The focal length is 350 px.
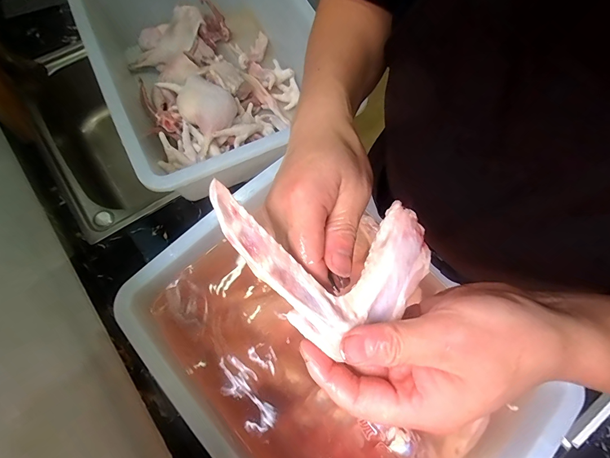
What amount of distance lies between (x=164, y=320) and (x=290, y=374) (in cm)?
18.9

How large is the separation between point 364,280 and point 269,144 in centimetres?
37.3

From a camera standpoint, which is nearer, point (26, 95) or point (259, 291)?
point (259, 291)

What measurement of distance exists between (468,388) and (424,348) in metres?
0.026

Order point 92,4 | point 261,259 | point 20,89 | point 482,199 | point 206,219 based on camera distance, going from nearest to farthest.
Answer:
1. point 261,259
2. point 482,199
3. point 206,219
4. point 92,4
5. point 20,89

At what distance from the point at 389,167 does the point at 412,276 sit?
0.145 meters

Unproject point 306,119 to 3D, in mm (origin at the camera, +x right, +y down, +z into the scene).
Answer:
(1, -81, 254)

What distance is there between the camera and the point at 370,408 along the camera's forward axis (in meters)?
0.179

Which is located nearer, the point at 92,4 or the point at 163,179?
the point at 163,179

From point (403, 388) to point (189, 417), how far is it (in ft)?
1.289

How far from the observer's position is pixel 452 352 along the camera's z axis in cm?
17.0

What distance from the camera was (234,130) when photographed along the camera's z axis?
2.018 feet

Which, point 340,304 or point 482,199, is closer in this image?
point 340,304

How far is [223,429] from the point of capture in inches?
18.66

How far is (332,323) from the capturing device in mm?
196

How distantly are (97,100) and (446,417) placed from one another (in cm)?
104.1

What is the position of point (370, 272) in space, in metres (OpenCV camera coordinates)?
(0.040, 0.027, 0.213)

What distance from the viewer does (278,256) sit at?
0.647 ft

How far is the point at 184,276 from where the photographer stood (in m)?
0.495

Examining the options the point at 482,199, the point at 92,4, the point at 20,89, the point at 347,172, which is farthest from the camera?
the point at 20,89

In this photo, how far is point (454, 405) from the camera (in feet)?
0.552

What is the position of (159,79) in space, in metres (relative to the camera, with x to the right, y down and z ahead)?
(-0.284, -0.292, 0.675)

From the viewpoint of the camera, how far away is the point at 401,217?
21.8 cm
